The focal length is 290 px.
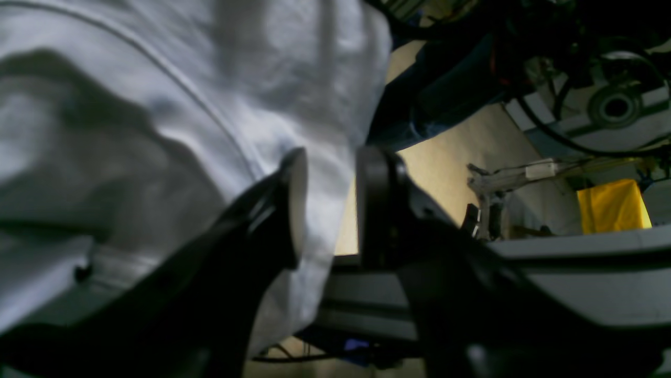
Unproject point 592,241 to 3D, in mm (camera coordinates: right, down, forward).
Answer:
(107, 21, 119)

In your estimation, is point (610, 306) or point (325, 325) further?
point (325, 325)

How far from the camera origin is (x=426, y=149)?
159.5cm

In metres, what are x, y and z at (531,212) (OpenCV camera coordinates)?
(1.469, 0.156, 2.189)

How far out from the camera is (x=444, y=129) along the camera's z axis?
0.975 metres

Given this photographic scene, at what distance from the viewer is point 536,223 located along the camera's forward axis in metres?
2.216

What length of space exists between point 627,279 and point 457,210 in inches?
64.74

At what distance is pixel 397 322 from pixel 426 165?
1473mm

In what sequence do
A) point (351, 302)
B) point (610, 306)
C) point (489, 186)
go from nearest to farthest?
1. point (610, 306)
2. point (351, 302)
3. point (489, 186)

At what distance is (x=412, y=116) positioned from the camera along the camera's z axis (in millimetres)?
955

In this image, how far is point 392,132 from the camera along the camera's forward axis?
1.049 m

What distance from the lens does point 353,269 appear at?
22.8 cm

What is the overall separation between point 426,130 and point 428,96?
13.4 cm

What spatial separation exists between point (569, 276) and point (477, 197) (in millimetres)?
1870

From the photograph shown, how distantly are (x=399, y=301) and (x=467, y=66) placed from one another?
2.534ft

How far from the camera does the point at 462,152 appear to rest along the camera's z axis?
6.012ft

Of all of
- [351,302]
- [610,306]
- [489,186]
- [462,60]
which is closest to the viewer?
[610,306]

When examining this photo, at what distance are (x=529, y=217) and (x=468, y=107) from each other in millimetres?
1732

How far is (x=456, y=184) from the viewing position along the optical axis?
170.9 cm

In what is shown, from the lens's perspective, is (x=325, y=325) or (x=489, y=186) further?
(x=489, y=186)

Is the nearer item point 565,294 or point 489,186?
point 565,294

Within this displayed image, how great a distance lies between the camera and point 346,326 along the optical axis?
0.199 meters

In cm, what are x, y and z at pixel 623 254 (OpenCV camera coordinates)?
(11.1, 2.5, 11.0)
